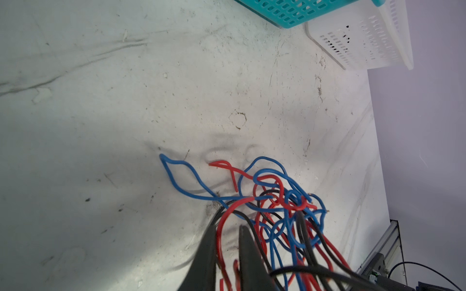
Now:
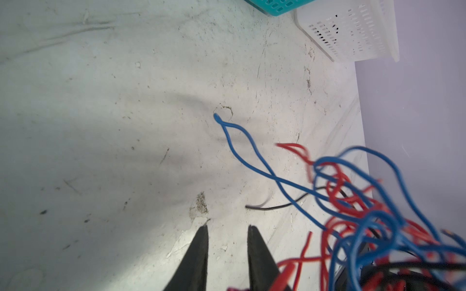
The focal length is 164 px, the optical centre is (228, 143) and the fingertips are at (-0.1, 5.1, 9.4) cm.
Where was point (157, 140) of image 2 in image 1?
[179, 141]
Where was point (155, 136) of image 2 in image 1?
[178, 138]
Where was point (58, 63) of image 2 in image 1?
[103, 75]
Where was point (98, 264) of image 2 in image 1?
[128, 249]
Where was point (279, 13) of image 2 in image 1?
[291, 25]
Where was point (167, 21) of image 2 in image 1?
[190, 37]
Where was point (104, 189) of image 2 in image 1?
[135, 183]
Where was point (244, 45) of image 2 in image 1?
[257, 56]
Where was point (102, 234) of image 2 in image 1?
[132, 223]
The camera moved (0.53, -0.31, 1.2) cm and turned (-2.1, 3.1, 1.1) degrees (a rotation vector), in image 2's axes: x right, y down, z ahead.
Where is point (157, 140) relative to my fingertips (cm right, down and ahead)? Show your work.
In image 1: (179, 141)
Lens distortion: small
With the camera's turn undone = (179, 141) rotated by (2.1, -3.1, -1.1) degrees = (169, 136)
Shift in x = 169 - 157 = 12 px
Pixels from centre = 169 - 228 = -59 px
Depth = (focal length × move right - pixels from centre × move ahead) / shift = (164 × 0.53 - (-59) × 1.2) / 12 = (86.92 - (-70.8)) / 12 = 157.72 / 12 = 13.1 cm
Right of the camera = (x - centre x) × depth / focal length = (157 - 228) × 13.1 / 164 = -5.7 cm
Down from the camera = (y - centre y) × depth / focal length = (140 - 143) × 13.1 / 164 = -0.2 cm
From the fingertips = (right, down, depth) - fingertips = (-5.7, -0.2, 13.1) - (-0.1, 5.1, 9.4) = (-5.6, -5.3, 3.7) cm
If I closed now, would that point be between the fingertips? no
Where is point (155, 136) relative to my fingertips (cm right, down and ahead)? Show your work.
In image 1: (178, 138)
Lens distortion: small
With the camera's turn undone = (178, 138) rotated by (2.1, -3.1, -1.1) degrees = (168, 133)
Shift in x = 168 - 155 = 13 px
Pixels from centre = 168 - 228 = -60 px
Depth = (focal length × move right - pixels from centre × move ahead) / shift = (164 × 0.53 - (-60) × 1.2) / 13 = (86.92 - (-72)) / 13 = 158.92 / 13 = 12.2 cm
Right of the camera = (x - centre x) × depth / focal length = (155 - 228) × 12.2 / 164 = -5.4 cm
Down from the camera = (y - centre y) × depth / focal length = (136 - 143) × 12.2 / 164 = -0.5 cm
From the fingertips = (right, down, depth) - fingertips = (-5.4, -0.5, 12.2) - (-0.1, 5.1, 9.4) = (-5.3, -5.6, 2.8) cm
If I closed now, would that point be between the fingertips? no
